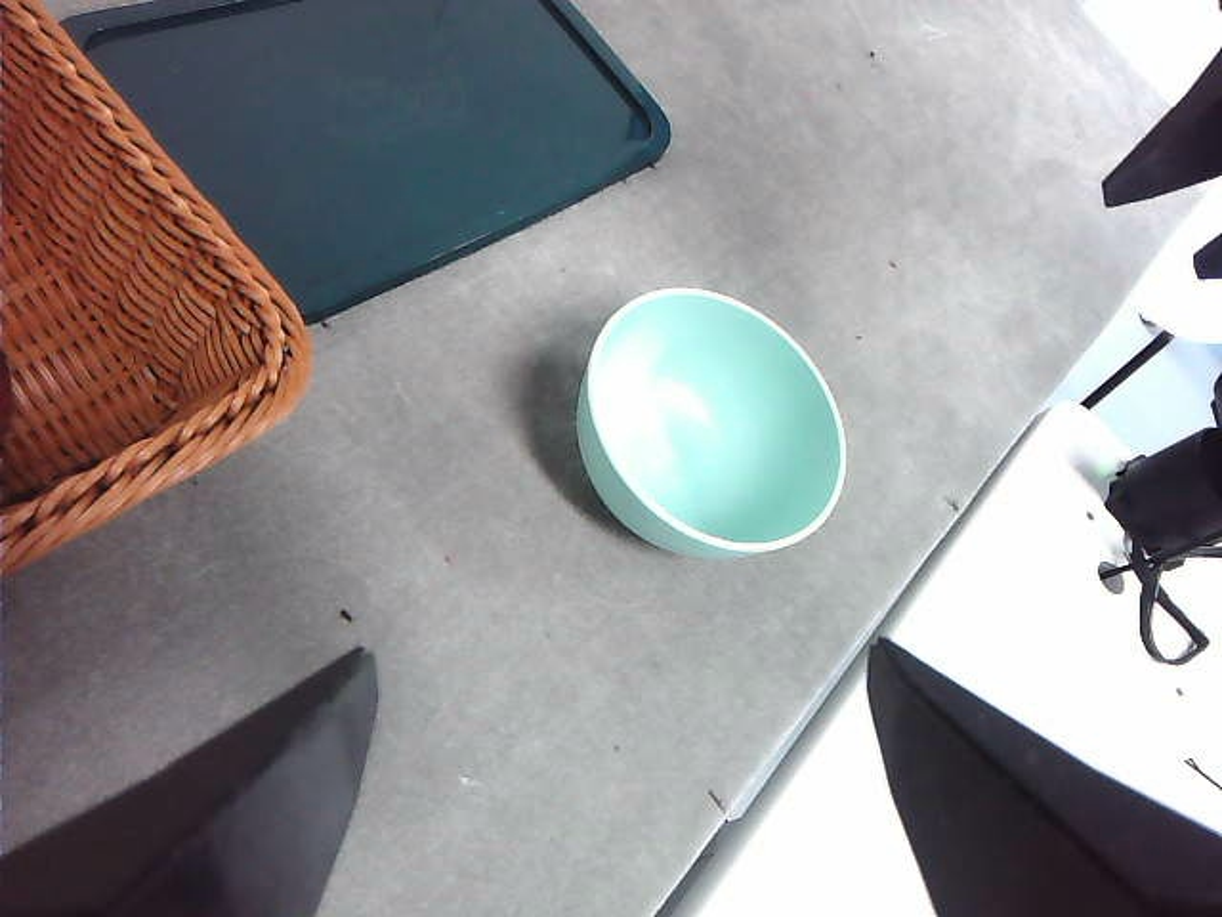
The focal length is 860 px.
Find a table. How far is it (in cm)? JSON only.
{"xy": [480, 612], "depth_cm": 33.7}
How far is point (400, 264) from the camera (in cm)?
38.1
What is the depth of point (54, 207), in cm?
30.6
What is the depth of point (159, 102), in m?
0.364
